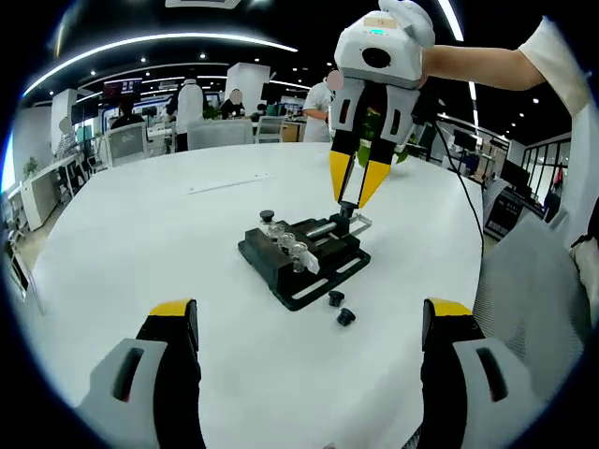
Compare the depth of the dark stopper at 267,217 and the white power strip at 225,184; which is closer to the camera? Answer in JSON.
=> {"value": "dark stopper"}
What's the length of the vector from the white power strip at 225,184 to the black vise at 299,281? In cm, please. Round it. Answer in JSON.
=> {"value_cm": 38}
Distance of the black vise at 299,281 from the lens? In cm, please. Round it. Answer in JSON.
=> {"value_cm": 22}
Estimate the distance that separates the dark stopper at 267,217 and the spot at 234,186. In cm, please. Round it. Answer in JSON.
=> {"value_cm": 30}
